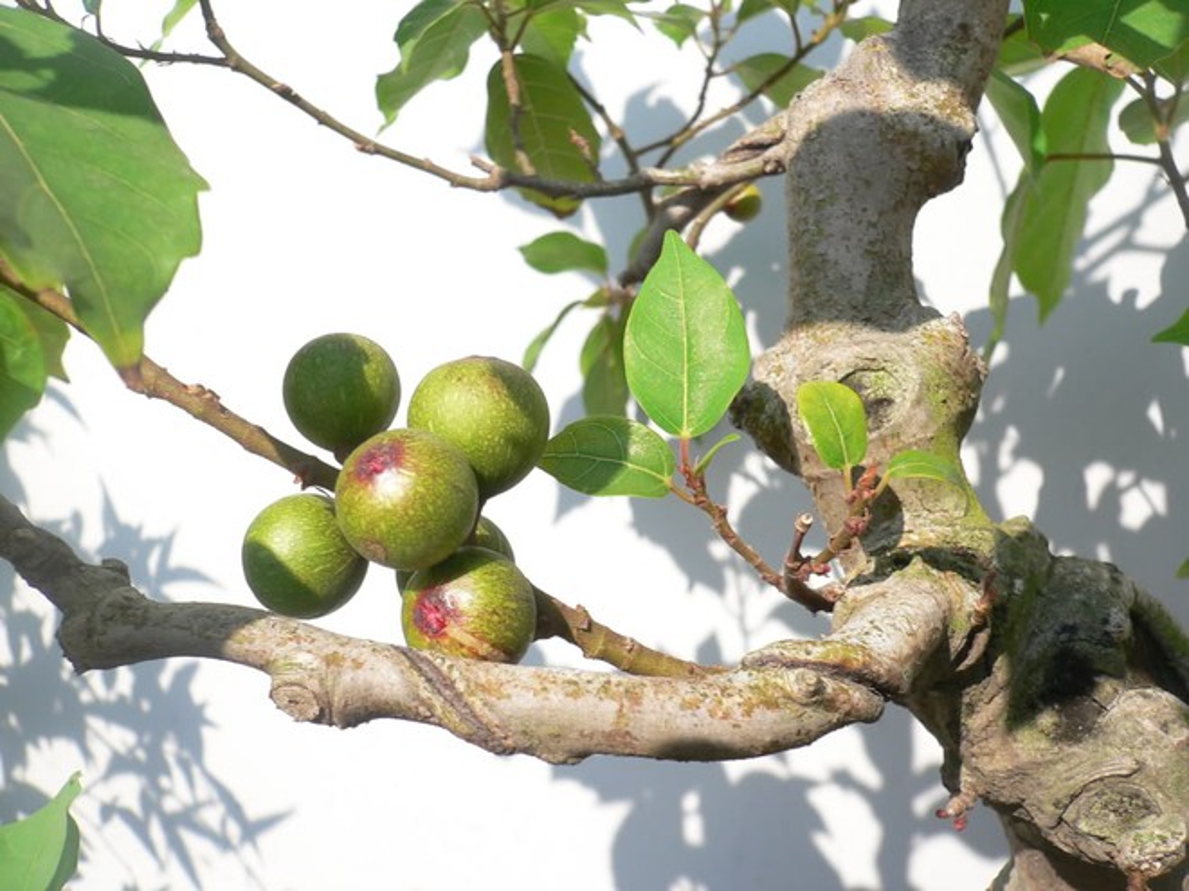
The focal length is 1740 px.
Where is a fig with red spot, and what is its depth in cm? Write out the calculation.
Location: (406, 499)
Opposite edges: (335, 488), (478, 508)
Apparent size = √((478 - 335)² + (508 - 488)²) = 144 px
Physical size ≈ 2.2 cm
Distance from the camera = focal length · physical size / apparent size = 1740 · 2.2 / 144 = 26.6 cm
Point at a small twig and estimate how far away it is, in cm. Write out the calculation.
Location: (608, 641)
Opposite edges: (537, 612), (723, 670)
Apparent size = √((723 - 537)² + (670 - 612)²) = 195 px
Physical size ≈ 3.1 cm
Distance from the camera = focal length · physical size / apparent size = 1740 · 3.1 / 195 = 27.7 cm
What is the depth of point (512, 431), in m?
0.279
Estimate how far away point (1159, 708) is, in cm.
30.0
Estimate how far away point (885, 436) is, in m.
0.318
